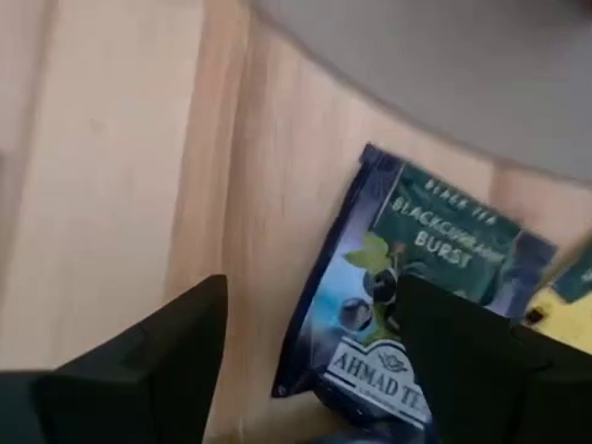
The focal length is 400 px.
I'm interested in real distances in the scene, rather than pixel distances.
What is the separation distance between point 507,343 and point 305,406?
66 millimetres

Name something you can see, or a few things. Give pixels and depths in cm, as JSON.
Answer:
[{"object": "navy tea sachet", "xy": [422, 247], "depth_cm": 11.4}]

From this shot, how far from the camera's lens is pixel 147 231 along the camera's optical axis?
0.11 meters

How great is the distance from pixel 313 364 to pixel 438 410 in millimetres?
34

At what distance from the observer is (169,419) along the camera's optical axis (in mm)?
64

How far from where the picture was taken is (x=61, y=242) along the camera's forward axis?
109 millimetres

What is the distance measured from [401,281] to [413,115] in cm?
5.2

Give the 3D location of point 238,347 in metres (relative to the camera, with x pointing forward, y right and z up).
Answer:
(0.113, -0.017, -0.036)

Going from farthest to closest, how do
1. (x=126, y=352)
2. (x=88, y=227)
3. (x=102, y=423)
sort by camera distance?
(x=88, y=227)
(x=126, y=352)
(x=102, y=423)

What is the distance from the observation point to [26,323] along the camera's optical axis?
10.7 centimetres

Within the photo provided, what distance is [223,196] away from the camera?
0.376ft

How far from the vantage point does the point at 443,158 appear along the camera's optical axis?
0.403 ft

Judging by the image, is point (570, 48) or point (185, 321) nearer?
point (185, 321)

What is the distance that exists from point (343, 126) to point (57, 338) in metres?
0.10

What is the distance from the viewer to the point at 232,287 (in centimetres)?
11.4

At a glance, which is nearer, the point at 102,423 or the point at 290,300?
the point at 102,423

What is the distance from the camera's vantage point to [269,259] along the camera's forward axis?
11.5 centimetres

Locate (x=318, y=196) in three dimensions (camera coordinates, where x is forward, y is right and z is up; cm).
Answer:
(11.8, 0.7, 0.7)
